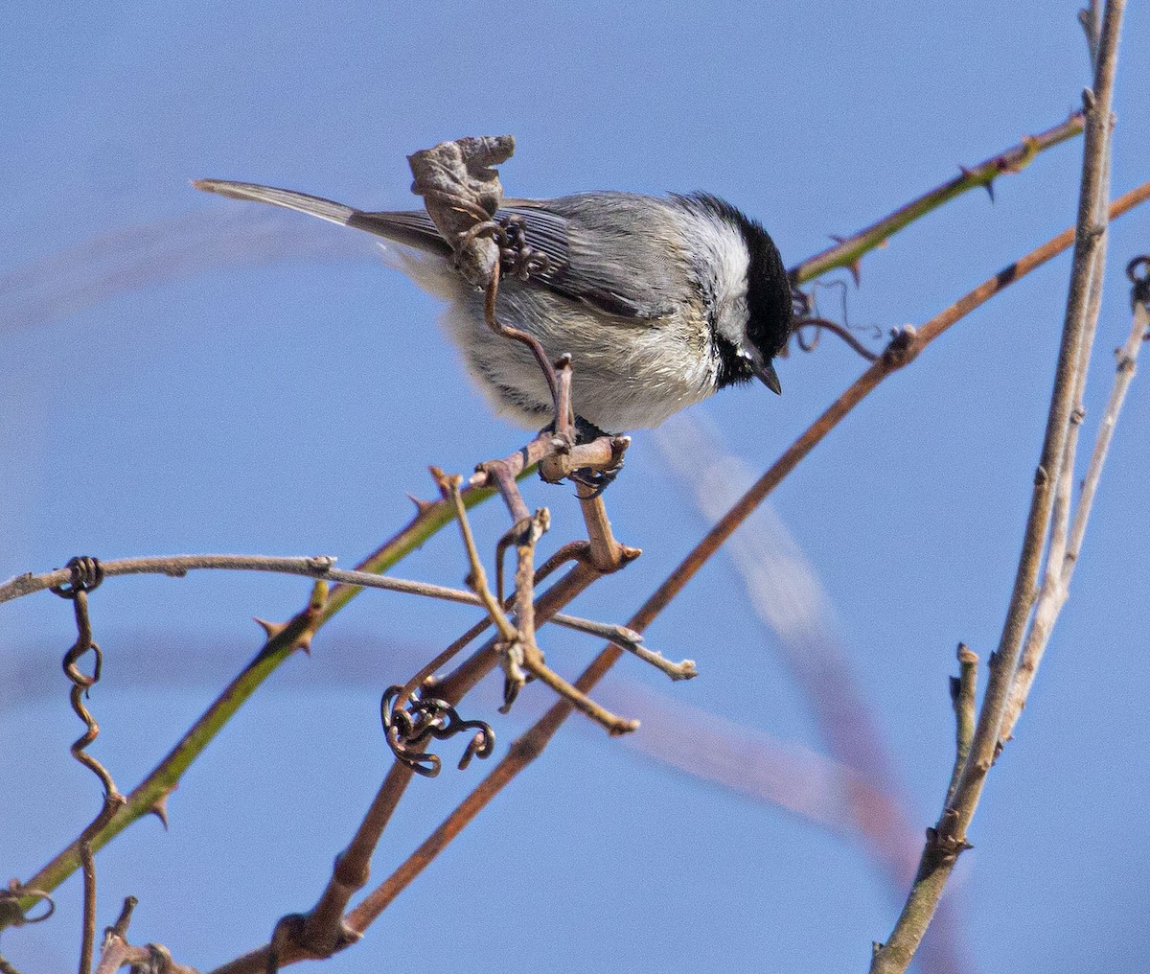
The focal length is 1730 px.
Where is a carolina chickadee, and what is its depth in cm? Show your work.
Location: (599, 299)
Edge pixels: (195, 184), (788, 332)
Apparent size = sqrt((788 - 195)^2 + (332 - 184)^2) = 611 px
Actual size: about 11.2 cm
Depth = focal length * actual size / apparent size = 1730 * 11.2 / 611 = 31.7 cm
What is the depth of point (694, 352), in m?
0.315
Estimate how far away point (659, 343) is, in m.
0.309
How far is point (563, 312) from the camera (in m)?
0.312
